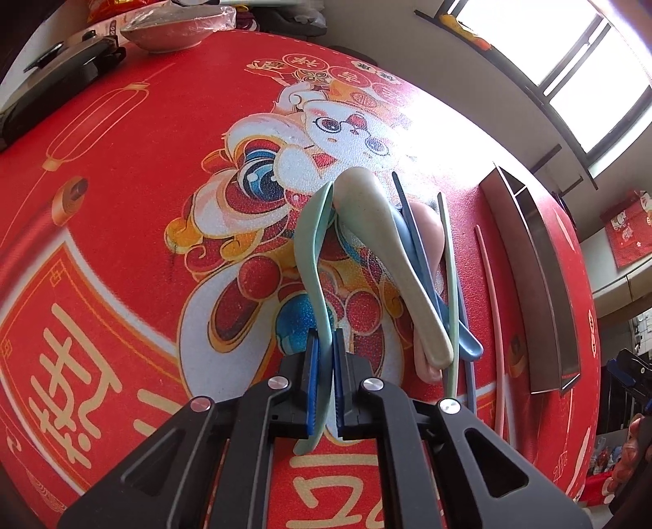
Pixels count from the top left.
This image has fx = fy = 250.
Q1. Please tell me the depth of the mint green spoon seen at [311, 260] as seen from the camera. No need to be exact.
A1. 12 cm

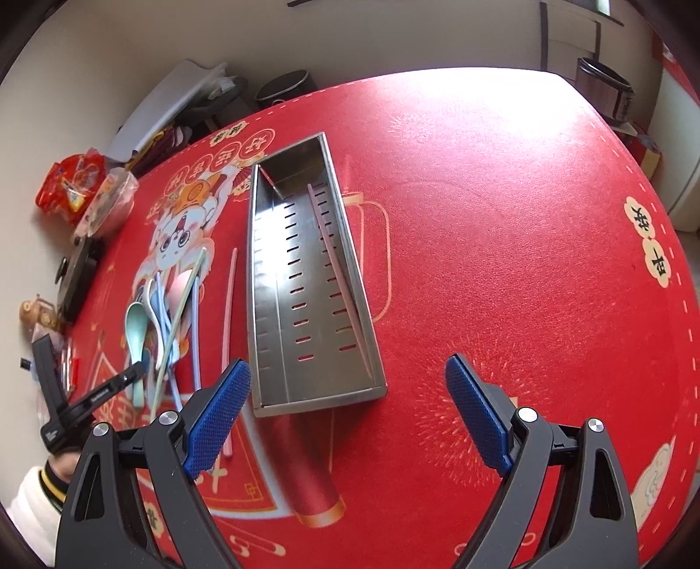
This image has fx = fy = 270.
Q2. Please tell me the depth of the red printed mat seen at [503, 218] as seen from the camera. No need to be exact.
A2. 21 cm

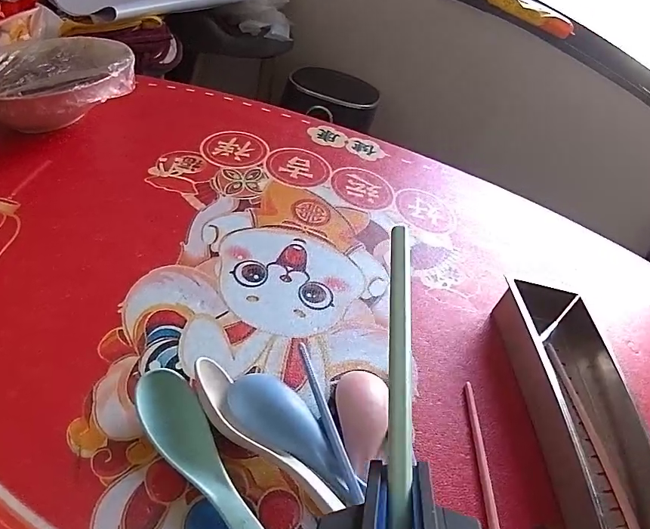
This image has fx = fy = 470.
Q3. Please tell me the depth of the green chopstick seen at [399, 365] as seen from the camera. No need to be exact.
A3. 12 cm

